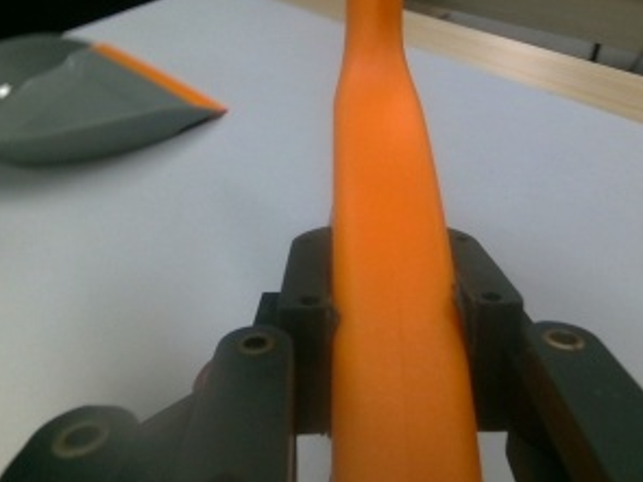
- sensor-to-brush handle at x=389, y=197 distance (metres): 0.084
- the surface at x=626, y=227 distance from viewpoint (metres): 0.213
- depth of the surface at x=7, y=415 (metres): 0.177
- the surface at x=297, y=339 distance from viewpoint (metres): 0.076
- d(the surface at x=328, y=9, the surface at x=297, y=339) (metres): 0.472
- the surface at x=77, y=456 depth from viewpoint (metres): 0.055
- distance from the surface at x=539, y=459 to the brush handle at x=389, y=197 (metres): 0.046
- straight-line distance the surface at x=626, y=227 to the surface at x=77, y=456 (metres): 0.233
